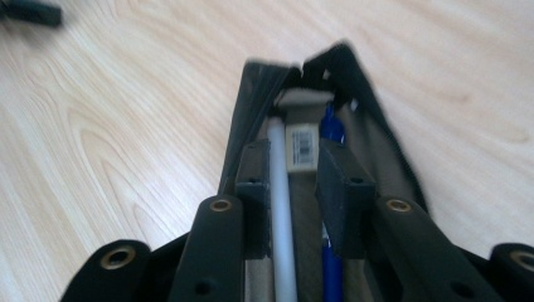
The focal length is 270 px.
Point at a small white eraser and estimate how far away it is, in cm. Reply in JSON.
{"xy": [301, 132], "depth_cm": 18.9}
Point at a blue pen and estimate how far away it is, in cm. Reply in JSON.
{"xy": [330, 128], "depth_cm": 19.3}
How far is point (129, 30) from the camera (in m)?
0.27
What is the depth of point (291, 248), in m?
0.17
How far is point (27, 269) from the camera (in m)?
0.20
